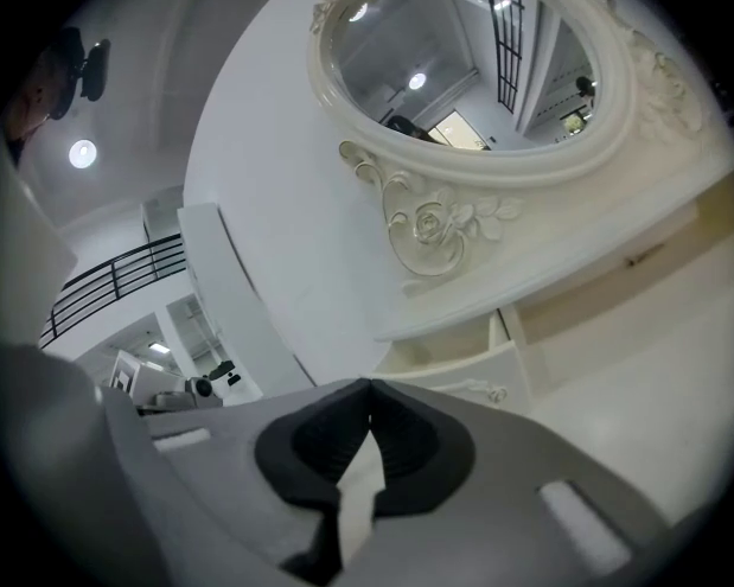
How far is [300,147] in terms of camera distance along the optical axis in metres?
0.38

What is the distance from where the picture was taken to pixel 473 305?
155 mm

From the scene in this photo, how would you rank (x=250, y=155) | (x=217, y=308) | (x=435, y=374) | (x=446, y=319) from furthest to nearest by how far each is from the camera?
(x=217, y=308) → (x=250, y=155) → (x=446, y=319) → (x=435, y=374)

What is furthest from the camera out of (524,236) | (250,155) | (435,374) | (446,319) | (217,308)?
(217,308)

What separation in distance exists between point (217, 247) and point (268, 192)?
0.59 m

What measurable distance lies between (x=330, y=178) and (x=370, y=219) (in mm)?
149

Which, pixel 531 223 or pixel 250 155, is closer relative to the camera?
pixel 531 223

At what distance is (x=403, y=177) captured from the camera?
251 millimetres

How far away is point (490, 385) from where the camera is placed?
11.1 centimetres

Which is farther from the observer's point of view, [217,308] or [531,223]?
[217,308]

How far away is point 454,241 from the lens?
0.25m

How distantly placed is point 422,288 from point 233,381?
233.7cm

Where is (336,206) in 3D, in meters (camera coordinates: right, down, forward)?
(-0.074, -0.207, 0.399)

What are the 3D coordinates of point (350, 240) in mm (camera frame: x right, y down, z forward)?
(-40, -127, 415)

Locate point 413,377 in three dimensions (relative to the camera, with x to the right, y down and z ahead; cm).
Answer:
(4.1, 7.5, 14.8)

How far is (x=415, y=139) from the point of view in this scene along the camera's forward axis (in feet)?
0.69

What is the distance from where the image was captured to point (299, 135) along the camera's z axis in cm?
36.6

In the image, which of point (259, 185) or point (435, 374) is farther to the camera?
point (259, 185)

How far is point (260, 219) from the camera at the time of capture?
624 mm

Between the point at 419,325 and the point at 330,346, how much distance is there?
526 mm

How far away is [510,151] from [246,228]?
0.96 metres

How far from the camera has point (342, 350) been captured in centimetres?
61.7

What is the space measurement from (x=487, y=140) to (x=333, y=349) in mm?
700
